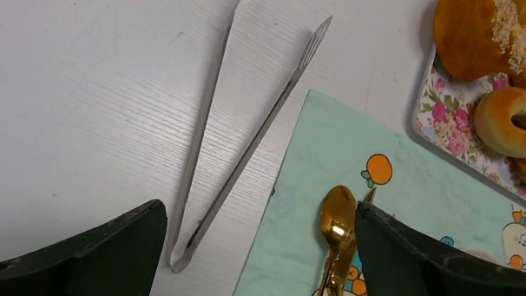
the floral tray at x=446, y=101 offset left or right of the jaws	right: 0.222 m
jaw tip to the pale green cartoon placemat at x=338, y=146 distance	0.226 m
distance from camera to the floral tray	0.422 m
